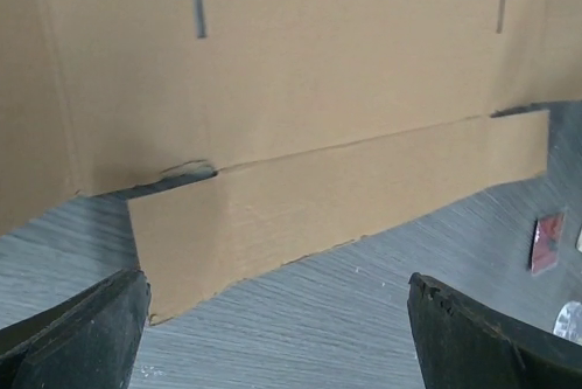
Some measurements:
<question>Is 0.2 m more than the distance from the fingertips to the cardboard at [95, 68]? Answer yes or no.</question>
<answer>Yes</answer>
